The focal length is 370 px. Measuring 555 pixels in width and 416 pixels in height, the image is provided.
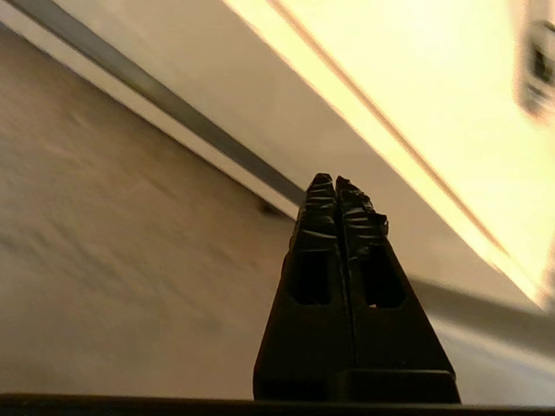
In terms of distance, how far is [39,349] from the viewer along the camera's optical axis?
0.495 meters

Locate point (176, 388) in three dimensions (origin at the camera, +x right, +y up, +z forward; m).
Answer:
(-0.160, -0.286, 0.597)

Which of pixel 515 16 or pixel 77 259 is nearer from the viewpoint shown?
pixel 515 16

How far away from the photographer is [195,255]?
23.74 inches

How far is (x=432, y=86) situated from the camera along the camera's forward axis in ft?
0.747

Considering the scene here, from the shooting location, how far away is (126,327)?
1.814 ft

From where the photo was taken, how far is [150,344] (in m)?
0.571

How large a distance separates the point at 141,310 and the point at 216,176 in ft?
0.768

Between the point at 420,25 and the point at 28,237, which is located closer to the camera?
the point at 420,25

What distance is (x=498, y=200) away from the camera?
0.283m

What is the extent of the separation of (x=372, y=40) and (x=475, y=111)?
110 millimetres

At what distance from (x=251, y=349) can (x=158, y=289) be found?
20.7 cm

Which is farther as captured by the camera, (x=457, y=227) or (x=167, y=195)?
(x=167, y=195)

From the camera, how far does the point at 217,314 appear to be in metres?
0.629

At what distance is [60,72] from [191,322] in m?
0.400

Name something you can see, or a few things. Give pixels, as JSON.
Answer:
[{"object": "handle strip", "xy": [158, 92]}]

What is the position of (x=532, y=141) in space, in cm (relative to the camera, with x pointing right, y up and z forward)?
(22.2, 5.8, 31.1)

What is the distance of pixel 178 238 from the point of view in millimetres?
586
